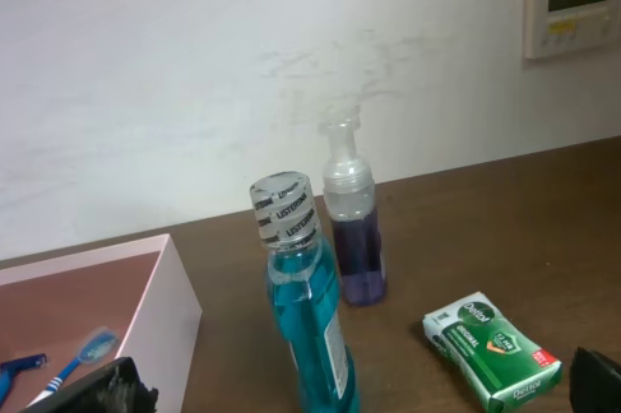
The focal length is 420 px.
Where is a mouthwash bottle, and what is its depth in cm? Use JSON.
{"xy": [300, 274], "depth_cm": 21.3}
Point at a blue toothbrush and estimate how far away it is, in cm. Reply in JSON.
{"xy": [96, 346], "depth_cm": 39.0}
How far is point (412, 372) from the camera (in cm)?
31.0
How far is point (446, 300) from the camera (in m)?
0.376
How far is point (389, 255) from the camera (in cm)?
45.4
